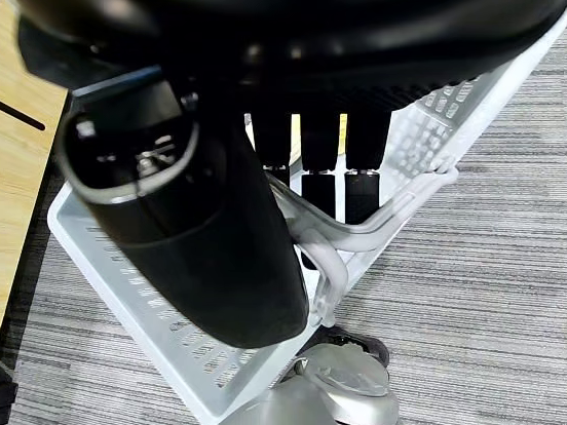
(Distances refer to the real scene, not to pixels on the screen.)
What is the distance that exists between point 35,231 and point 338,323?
28.59 inches

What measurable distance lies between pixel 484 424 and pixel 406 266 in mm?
278

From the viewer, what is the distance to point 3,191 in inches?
25.46

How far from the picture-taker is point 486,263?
0.55 meters

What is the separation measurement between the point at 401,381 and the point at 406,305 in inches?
5.09

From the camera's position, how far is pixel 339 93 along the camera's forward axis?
0.216 ft

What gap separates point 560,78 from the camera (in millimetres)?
593

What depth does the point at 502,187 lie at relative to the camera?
571 millimetres

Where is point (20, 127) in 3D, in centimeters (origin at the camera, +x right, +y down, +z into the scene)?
(-54.5, -17.6, 66.9)

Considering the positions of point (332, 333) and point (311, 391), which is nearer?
point (311, 391)

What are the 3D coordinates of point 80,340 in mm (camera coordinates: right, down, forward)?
(-441, 278, 701)

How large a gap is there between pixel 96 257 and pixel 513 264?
63.4cm

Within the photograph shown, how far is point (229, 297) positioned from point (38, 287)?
2.950ft

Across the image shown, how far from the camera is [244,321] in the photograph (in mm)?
80

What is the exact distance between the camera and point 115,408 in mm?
648

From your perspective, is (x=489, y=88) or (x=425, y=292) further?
(x=425, y=292)

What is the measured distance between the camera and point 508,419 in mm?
484

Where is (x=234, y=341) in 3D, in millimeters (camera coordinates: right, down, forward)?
(-14, 37, 91)

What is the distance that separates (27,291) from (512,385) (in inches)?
39.65

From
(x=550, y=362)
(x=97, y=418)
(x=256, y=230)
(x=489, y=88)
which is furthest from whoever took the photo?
(x=97, y=418)

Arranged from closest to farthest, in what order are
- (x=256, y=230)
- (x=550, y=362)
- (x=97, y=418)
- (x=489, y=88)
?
(x=256, y=230) → (x=489, y=88) → (x=550, y=362) → (x=97, y=418)

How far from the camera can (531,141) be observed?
1.897ft

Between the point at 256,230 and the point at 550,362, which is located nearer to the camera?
the point at 256,230
